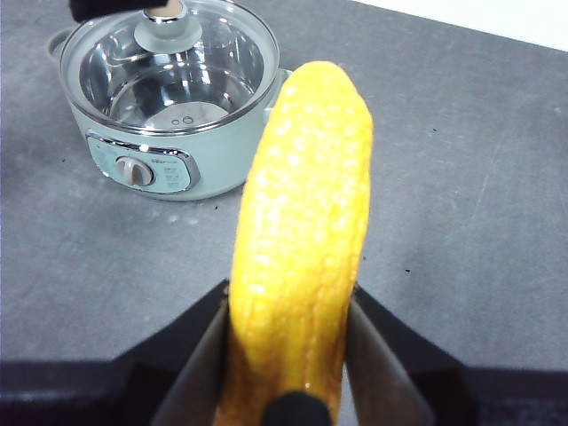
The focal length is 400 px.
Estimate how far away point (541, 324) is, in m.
0.458
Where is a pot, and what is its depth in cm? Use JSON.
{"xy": [172, 88], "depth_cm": 55.7}
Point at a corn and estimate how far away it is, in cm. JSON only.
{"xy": [304, 208], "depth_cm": 10.1}
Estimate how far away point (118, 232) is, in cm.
48.0
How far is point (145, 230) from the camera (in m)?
0.484
